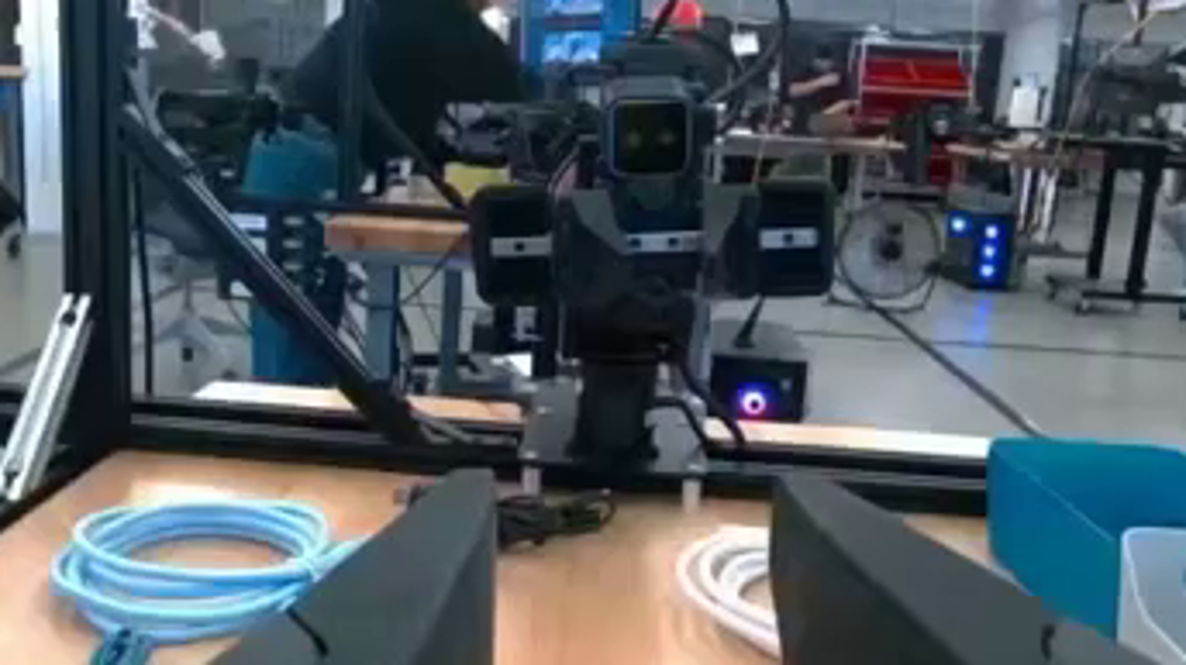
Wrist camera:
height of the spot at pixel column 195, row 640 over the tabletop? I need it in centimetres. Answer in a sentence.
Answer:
Its height is 0.0 cm.
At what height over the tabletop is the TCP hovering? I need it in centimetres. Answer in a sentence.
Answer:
The tips are 23.1 cm up.
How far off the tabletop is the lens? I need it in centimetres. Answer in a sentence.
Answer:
It's 27.3 cm up.
